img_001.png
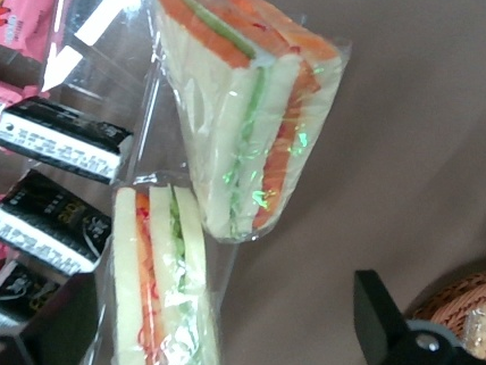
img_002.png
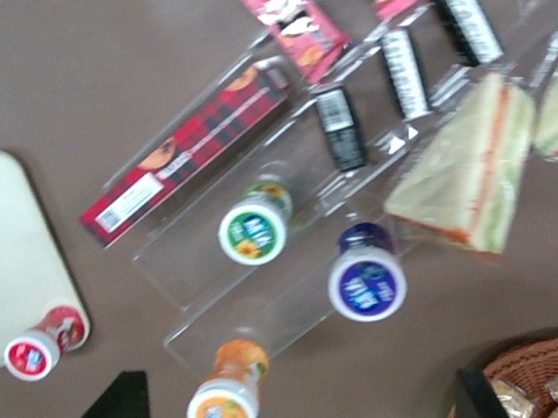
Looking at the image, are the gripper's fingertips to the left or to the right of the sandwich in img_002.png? left
